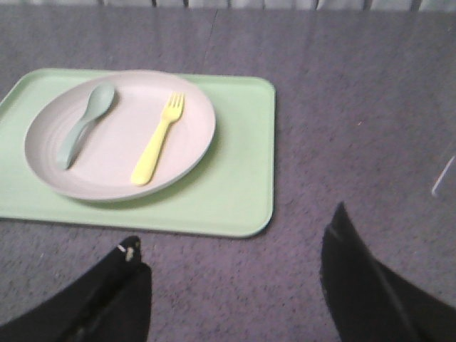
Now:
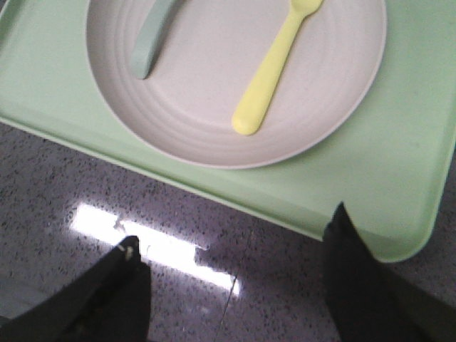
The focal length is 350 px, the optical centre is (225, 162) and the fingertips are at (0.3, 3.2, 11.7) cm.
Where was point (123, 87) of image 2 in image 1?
[52, 177]
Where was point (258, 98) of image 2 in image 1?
[147, 163]
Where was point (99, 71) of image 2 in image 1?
[36, 169]
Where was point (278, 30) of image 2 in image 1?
[156, 131]
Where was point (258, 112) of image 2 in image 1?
[148, 171]
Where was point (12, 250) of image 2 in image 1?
out of view
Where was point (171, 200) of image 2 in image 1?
[89, 239]
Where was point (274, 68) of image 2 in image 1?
[155, 149]
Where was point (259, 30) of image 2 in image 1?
[144, 133]
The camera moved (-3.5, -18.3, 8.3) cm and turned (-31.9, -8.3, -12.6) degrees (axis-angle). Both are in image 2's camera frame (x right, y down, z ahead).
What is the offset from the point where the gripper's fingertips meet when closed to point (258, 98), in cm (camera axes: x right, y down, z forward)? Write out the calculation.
Same point in image 1: (147, 163)
Lens distortion: small
Without the rotation = (147, 163) rotated by (31.9, 8.3, 12.6) degrees = (217, -66)
Parallax in y = -66 - 98 = -164 px
Pixels from centre = -66 - 162 = -228 px
Depth = (focal length * move down - pixels from centre * move ahead) / parallax = (350 * (-18.3) - (-228) * 8.3) / (-164) = (-6405 - (-1892.4)) / (-164) = -4512.6 / (-164) = 27.5 cm
Right of the camera = (x - centre x) * depth / focal length = (258 - 225) * 27.5 / 350 = 2.6 cm
Down from the camera = (y - centre y) * depth / focal length = (98 - 162) * 27.5 / 350 = -5.0 cm
From the fingertips = (right, down, depth) - fingertips = (2.6, -5.0, 27.5) - (0.3, 3.2, 11.7) = (2.3, -8.2, 15.8) cm
Between the fingers? no
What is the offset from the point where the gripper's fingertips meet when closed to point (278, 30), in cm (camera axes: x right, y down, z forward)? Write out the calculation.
Same point in image 1: (156, 131)
Lens distortion: small
Without the rotation = (156, 131) rotated by (31.9, 8.3, 12.6) degrees = (233, -110)
Parallax in y = -110 - 30 = -140 px
Pixels from centre = -110 - 162 = -272 px
Depth = (focal length * move down - pixels from centre * move ahead) / parallax = (350 * (-18.3) - (-272) * 8.3) / (-140) = (-6405 - (-2257.6)) / (-140) = -4147.4 / (-140) = 29.6 cm
Right of the camera = (x - centre x) * depth / focal length = (278 - 225) * 29.6 / 350 = 4.5 cm
Down from the camera = (y - centre y) * depth / focal length = (30 - 162) * 29.6 / 350 = -11.2 cm
From the fingertips = (right, down, depth) - fingertips = (4.5, -11.2, 29.6) - (0.3, 3.2, 11.7) = (4.2, -14.4, 17.9) cm
Between the fingers? no
